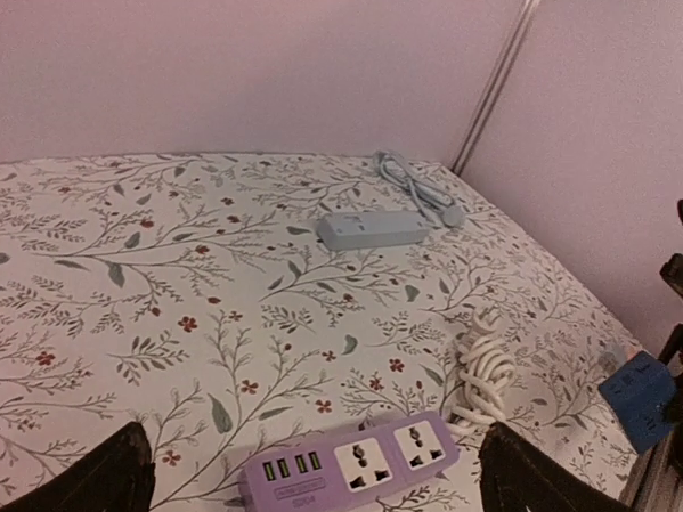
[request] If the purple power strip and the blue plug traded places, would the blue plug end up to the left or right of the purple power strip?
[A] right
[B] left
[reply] B
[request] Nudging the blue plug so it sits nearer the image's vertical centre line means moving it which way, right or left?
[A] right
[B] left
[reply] B
